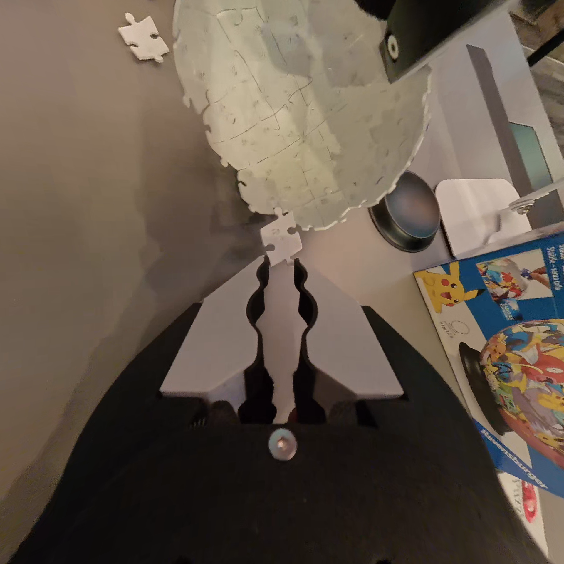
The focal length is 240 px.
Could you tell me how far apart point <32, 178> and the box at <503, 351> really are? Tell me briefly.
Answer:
0.338 metres or so.
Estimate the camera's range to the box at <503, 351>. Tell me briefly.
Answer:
Its depth is about 0.181 metres.
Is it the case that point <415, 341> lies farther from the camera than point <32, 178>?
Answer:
Yes.
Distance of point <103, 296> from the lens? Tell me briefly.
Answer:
Roughly 0.140 metres.
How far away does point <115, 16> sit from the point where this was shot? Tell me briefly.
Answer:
It's roughly 0.175 metres from the lens.
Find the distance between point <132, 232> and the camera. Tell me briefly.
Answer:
0.152 metres or so.
